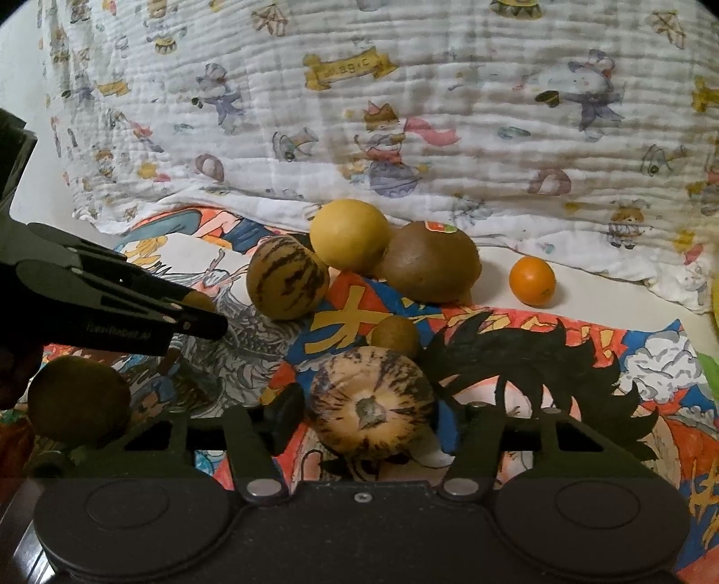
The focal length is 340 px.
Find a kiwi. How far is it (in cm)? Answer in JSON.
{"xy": [83, 396], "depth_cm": 12.9}
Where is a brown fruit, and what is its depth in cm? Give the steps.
Position in the image: (430, 262)
Endpoints: (391, 240), (472, 285)
Size in pixels = sqrt((472 - 391)**2 + (285 - 240)**2) = 93 px
Physical size ~ 6.1 cm
Depth = focal length * physical size / size in pixels = 340 * 6.1 / 93 = 22.3 cm
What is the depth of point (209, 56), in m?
0.216
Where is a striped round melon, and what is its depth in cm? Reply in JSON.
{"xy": [288, 280], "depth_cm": 19.1}
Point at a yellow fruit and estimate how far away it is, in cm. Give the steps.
Position in the image: (350, 234)
Endpoints: (333, 267), (364, 202)
Size in pixels = sqrt((364 - 333)**2 + (267 - 202)**2) = 72 px
Physical size ~ 5.3 cm
Depth = focal length * physical size / size in pixels = 340 * 5.3 / 72 = 25.0 cm
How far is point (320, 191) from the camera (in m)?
0.277
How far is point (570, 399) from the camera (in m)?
0.154
